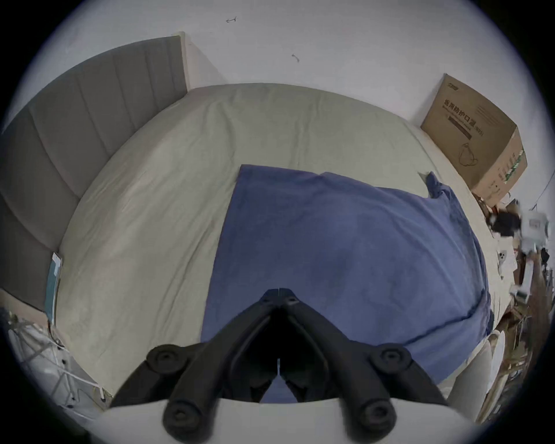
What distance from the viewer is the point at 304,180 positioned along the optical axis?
263 mm

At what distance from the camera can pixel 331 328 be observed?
6.4 centimetres

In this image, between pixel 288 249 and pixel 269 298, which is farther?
pixel 288 249

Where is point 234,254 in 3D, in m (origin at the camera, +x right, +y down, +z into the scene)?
(-0.052, 0.038, 0.190)

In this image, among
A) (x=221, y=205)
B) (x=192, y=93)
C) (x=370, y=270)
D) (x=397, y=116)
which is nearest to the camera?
(x=370, y=270)

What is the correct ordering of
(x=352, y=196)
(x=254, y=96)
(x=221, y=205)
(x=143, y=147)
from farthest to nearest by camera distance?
(x=254, y=96)
(x=143, y=147)
(x=352, y=196)
(x=221, y=205)

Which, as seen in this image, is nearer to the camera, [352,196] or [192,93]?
[352,196]

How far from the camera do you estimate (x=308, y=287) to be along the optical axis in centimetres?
17.7

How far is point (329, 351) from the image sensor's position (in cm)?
5.0

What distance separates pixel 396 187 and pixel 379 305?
0.251 m

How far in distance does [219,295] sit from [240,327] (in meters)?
0.110

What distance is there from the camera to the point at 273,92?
0.546 meters

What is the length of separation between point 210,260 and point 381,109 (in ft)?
3.531

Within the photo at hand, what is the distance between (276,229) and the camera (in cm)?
21.2

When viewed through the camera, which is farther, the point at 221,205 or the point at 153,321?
the point at 221,205

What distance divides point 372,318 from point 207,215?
0.256 meters

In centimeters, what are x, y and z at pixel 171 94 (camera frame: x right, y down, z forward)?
(-48.9, -59.2, 50.0)

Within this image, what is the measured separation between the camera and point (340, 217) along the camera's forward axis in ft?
0.759

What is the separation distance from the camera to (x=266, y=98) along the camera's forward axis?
489mm

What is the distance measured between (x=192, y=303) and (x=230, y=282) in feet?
0.171

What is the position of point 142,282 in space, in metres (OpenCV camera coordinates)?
(-0.173, 0.077, 0.155)

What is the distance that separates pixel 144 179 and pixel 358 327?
425mm

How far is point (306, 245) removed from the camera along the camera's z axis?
0.204m
